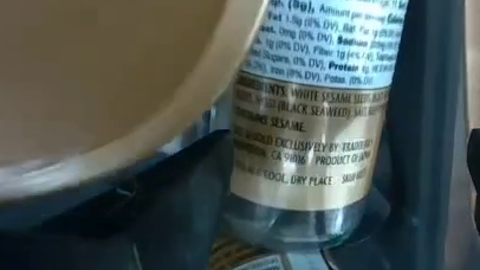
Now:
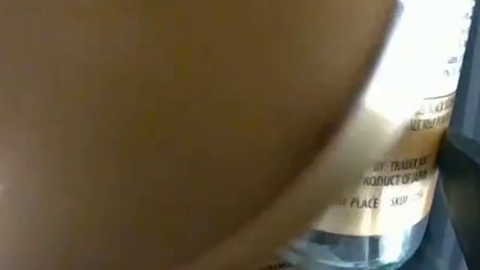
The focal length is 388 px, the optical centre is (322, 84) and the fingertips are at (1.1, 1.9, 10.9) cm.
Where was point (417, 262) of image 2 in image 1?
[394, 220]
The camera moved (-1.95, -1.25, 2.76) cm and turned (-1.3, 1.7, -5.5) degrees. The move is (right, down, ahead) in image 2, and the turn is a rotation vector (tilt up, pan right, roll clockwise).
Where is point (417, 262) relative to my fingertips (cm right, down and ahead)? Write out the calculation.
Same point in image 1: (394, 220)
Lens distortion: small
Without the rotation = (394, 220) rotated by (1.3, -1.7, 5.5) degrees = (369, 215)
Shift in x = 369 - 417 = -48 px
Pixels from centre = 369 - 322 = 47 px
Depth = (focal length × move right - pixels from centre × move ahead) / shift = (388 × (-1.95) - 47 × 2.76) / (-48) = (-756.6 - 129.72) / (-48) = -886.32 / (-48) = 18.5 cm
Right of the camera = (x - centre x) × depth / focal length = (417 - 322) × 18.5 / 388 = 4.5 cm
Down from the camera = (y - centre y) × depth / focal length = (262 - 84) × 18.5 / 388 = 8.5 cm
Offset = (right, down, depth) - fingertips = (4.5, 8.5, 18.5) - (1.1, 1.9, 10.9) = (3.4, 6.6, 7.6) cm
Is that point where the fingertips would close? no
